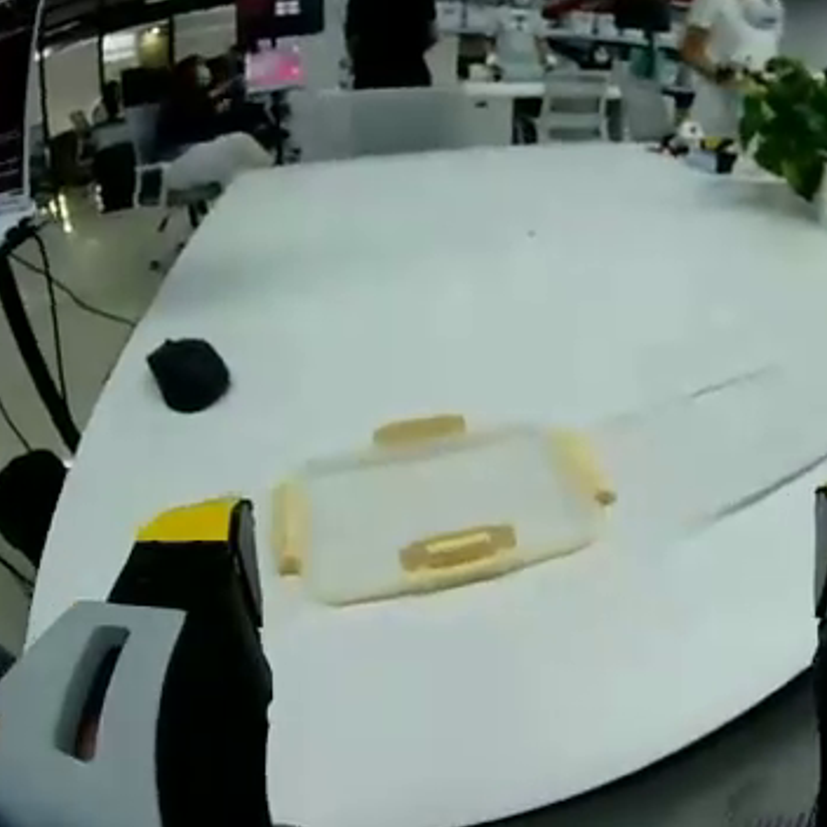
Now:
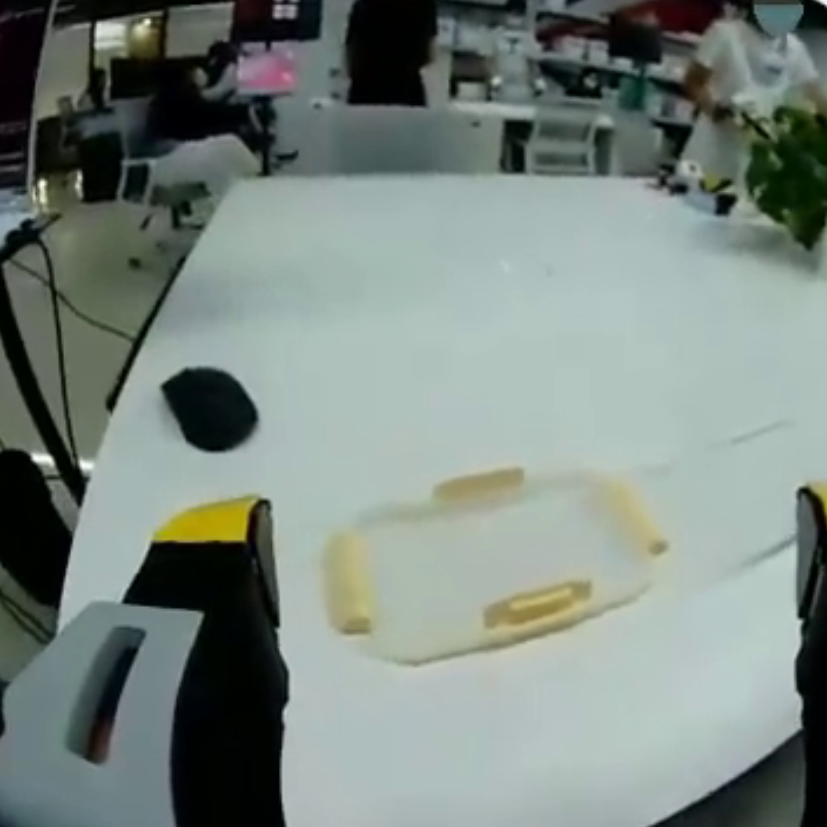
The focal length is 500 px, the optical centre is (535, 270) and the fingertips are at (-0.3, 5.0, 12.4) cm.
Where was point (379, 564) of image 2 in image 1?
[316, 509]
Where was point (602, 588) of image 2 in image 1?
[528, 535]
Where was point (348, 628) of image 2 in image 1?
[283, 570]
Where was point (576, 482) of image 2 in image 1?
[521, 431]
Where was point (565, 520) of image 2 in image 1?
[503, 468]
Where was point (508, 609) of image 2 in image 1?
[425, 552]
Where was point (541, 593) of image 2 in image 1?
[456, 536]
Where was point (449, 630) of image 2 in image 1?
[378, 574]
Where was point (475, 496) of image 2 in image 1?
[415, 444]
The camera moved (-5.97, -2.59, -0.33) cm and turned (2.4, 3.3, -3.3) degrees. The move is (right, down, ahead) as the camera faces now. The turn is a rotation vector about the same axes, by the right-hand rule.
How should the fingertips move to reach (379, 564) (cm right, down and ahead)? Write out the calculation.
In image 1: (316, 509)
Lens distortion: too large to triangulate
Estimated depth ≈ 24.7 cm
Right of the camera ≈ -9.2 cm
Down from the camera ≈ 17.3 cm
From the fingertips = (right, down, depth) − fingertips = (-9.2, 17.3, 24.7) − (-0.3, 5.0, 12.4) = (-8.9, 12.3, 12.3) cm
If I closed now, would that point be between the fingertips? no
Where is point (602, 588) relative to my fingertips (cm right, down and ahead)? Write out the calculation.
In image 1: (528, 535)
Lens distortion: too large to triangulate
Estimated depth ≈ 25.0 cm
Right of the camera ≈ 3.9 cm
Down from the camera ≈ 18.8 cm
From the fingertips = (right, down, depth) − fingertips = (3.9, 18.8, 25.0) − (-0.3, 5.0, 12.4) = (4.2, 13.8, 12.6) cm
If I closed now, would that point be between the fingertips? no
